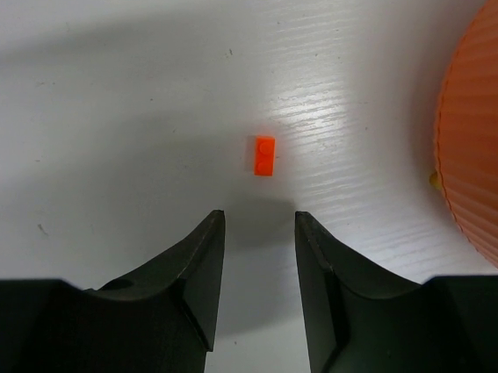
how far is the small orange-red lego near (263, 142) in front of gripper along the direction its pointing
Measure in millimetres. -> 23 millimetres
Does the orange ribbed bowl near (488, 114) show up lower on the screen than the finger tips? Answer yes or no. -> no
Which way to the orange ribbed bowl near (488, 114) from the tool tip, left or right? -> right
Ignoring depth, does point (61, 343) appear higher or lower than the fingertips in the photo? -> lower
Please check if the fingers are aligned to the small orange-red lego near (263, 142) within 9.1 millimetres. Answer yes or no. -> no
